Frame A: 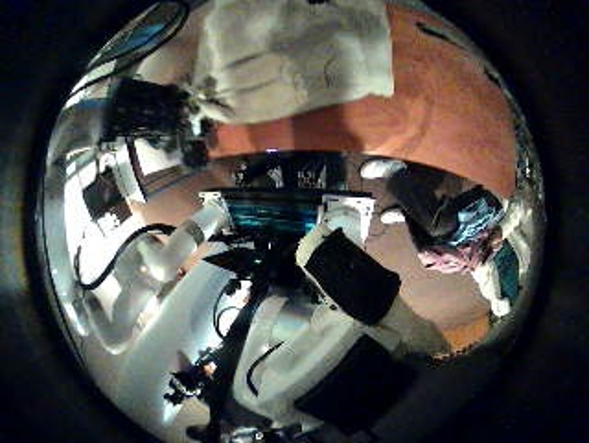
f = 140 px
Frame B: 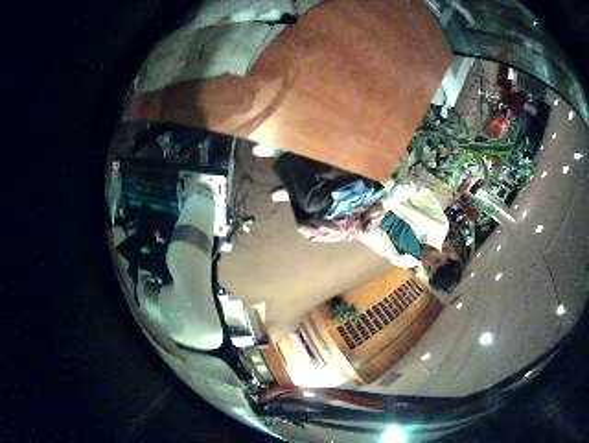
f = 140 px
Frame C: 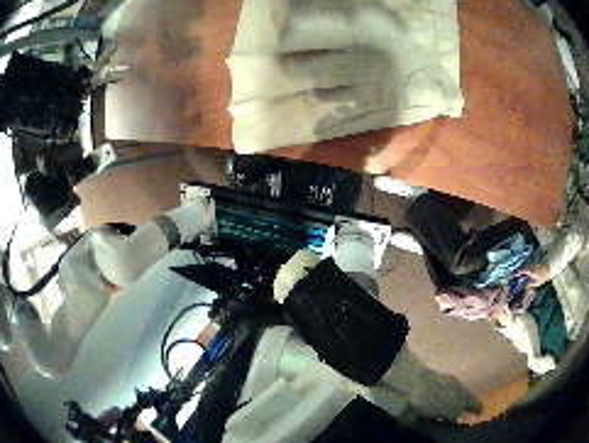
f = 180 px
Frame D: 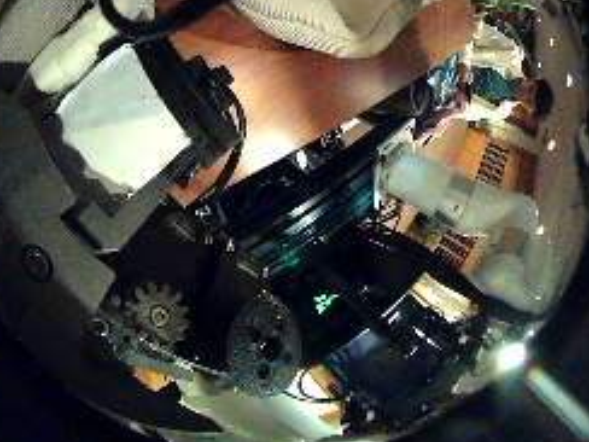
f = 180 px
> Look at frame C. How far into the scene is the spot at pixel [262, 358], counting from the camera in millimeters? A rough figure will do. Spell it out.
One hundred eighty-nine millimetres.
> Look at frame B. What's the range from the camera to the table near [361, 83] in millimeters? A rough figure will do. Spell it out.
Two hundred fifty-five millimetres.
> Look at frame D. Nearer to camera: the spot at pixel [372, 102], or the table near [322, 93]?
The table near [322, 93].
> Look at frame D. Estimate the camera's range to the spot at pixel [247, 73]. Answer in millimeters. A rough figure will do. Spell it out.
Seventy-one millimetres.
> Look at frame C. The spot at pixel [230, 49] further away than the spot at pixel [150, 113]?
Nope.
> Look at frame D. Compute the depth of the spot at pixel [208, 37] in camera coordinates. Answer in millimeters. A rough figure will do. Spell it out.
Forty-nine millimetres.
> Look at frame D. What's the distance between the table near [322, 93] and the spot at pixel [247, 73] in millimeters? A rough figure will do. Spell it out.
Fifty-six millimetres.
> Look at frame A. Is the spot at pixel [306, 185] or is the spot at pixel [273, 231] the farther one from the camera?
The spot at pixel [273, 231].
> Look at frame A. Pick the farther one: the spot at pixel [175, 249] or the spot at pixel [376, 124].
The spot at pixel [175, 249].
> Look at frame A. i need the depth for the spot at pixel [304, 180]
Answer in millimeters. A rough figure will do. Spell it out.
Three hundred eighty-eight millimetres.
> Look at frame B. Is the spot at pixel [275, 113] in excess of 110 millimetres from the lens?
Yep.
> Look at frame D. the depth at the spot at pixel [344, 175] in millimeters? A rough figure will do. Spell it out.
Two hundred sixty-six millimetres.
